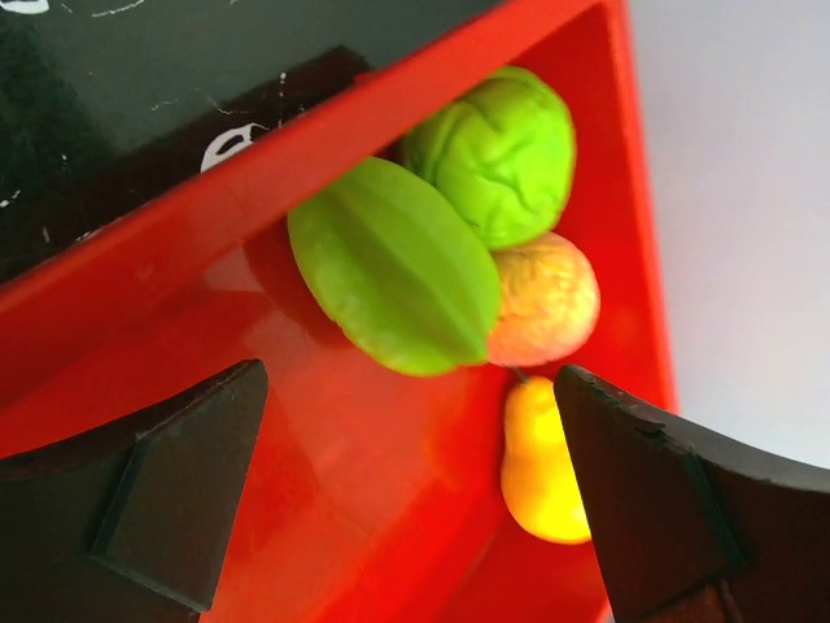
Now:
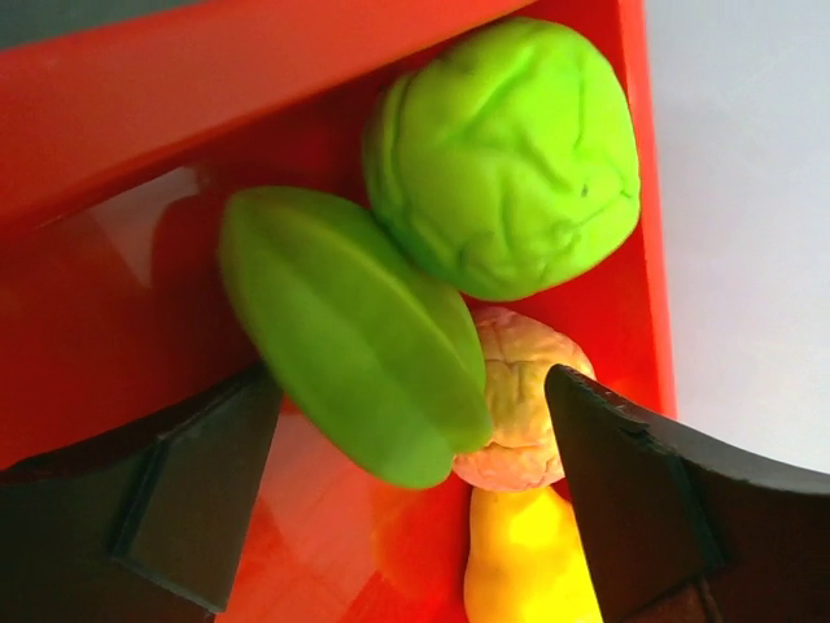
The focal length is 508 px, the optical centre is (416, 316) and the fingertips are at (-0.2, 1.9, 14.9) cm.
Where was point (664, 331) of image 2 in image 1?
[650, 250]
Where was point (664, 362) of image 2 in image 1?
[651, 278]
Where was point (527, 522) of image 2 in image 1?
[549, 422]
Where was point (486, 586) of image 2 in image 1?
[520, 472]
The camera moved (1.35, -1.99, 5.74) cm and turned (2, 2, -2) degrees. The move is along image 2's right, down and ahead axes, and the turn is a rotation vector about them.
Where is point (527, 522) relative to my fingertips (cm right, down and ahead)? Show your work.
Same point in image 1: (549, 422)
Lens distortion: small
With the camera's turn undone = (549, 422) rotated by (-2, -2, 2) degrees = (527, 444)
Shift in y = 444 - 522 = -78 px
Pixels from centre = 444 - 316 = 128 px
Depth = (focal length × move down - pixels from centre × move ahead) / shift = (508 × (-1.99) - 128 × 5.74) / (-78) = (-1010.92 - 734.72) / (-78) = -1745.64 / (-78) = 22.4 cm
Right of the camera = (x - centre x) × depth / focal length = (527 - 416) × 22.4 / 508 = 4.9 cm
Down from the camera = (y - centre y) × depth / focal length = (522 - 316) × 22.4 / 508 = 9.1 cm
Offset = (right, down, depth) - fingertips = (4.9, 9.1, 22.4) - (-0.2, 1.9, 14.9) = (5.1, 7.2, 7.5) cm
If I closed now, would that point be between the fingertips? no
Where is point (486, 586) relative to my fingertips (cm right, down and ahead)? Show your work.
Same point in image 1: (520, 472)
Lens distortion: small
With the camera's turn undone = (520, 472) rotated by (-2, -2, 2) degrees = (497, 494)
Shift in y = 494 - 586 = -92 px
Pixels from centre = 494 - 316 = 178 px
Depth = (focal length × move down - pixels from centre × move ahead) / shift = (508 × (-1.99) - 178 × 5.74) / (-92) = (-1010.92 - 1021.72) / (-92) = -2032.64 / (-92) = 22.1 cm
Right of the camera ≈ 3.1 cm
Down from the camera ≈ 11.9 cm
Offset = (right, down, depth) - fingertips = (3.1, 11.9, 22.1) - (-0.2, 1.9, 14.9) = (3.3, 10.0, 7.2) cm
If I closed now, would that point be between the fingertips? no
